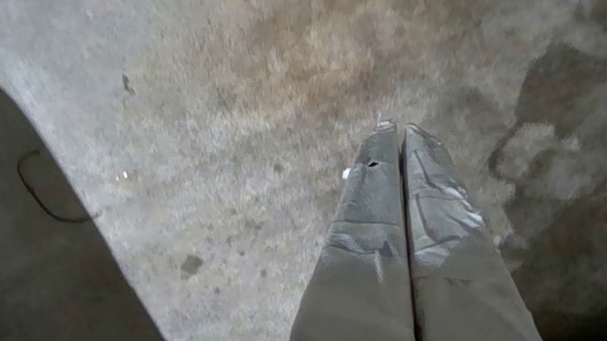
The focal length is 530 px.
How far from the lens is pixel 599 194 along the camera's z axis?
1.589 ft

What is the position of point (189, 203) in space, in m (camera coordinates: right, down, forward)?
(-0.113, 0.034, 0.537)

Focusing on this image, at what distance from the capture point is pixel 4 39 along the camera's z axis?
528mm

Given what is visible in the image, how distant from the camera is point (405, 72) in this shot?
48.5 centimetres

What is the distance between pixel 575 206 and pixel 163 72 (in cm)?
42.4

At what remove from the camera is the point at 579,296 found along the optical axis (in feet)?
1.66

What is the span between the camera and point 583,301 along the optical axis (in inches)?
19.99

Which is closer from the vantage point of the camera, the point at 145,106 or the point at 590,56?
the point at 590,56

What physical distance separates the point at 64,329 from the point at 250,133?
0.30m

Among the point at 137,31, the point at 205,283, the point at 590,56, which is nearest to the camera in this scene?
the point at 590,56

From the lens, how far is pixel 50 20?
1.700 ft

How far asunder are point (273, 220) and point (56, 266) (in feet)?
0.78

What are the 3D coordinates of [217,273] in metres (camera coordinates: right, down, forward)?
(-0.088, 0.107, 0.548)

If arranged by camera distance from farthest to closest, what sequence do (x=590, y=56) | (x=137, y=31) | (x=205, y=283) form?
1. (x=205, y=283)
2. (x=137, y=31)
3. (x=590, y=56)

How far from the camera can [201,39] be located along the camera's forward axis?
0.50 metres

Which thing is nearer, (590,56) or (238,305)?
(590,56)

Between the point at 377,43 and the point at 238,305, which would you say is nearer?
the point at 377,43

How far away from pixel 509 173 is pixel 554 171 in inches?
1.69

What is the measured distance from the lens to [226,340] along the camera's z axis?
562 millimetres

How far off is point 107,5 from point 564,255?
0.51 m

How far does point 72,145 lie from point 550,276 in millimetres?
500

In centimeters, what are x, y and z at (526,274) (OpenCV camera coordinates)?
(22.7, 10.6, 51.0)

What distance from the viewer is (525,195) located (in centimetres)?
49.3
